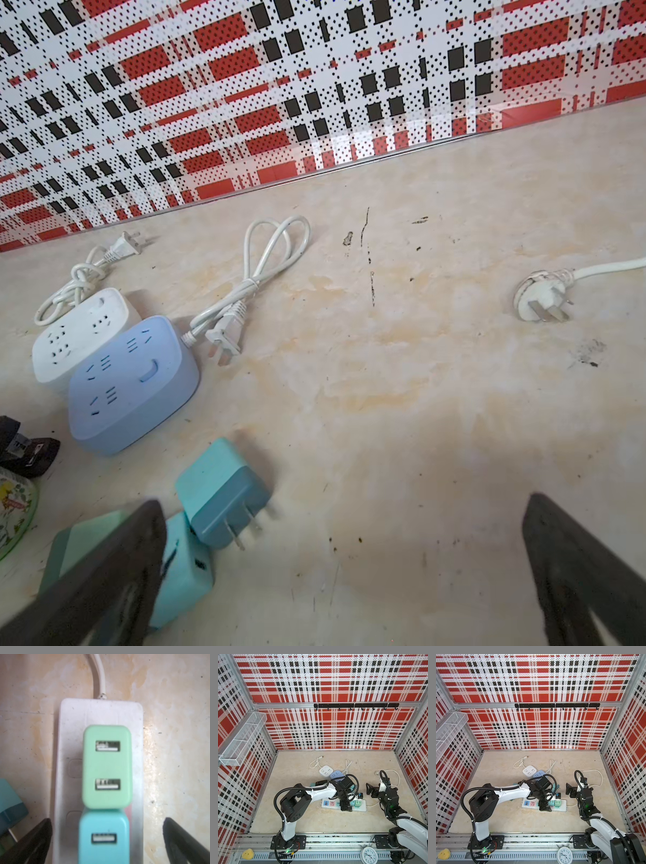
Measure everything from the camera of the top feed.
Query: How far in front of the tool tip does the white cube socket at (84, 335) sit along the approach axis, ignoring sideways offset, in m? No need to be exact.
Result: 0.25
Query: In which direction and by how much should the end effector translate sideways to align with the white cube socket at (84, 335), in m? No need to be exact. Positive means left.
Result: +0.25
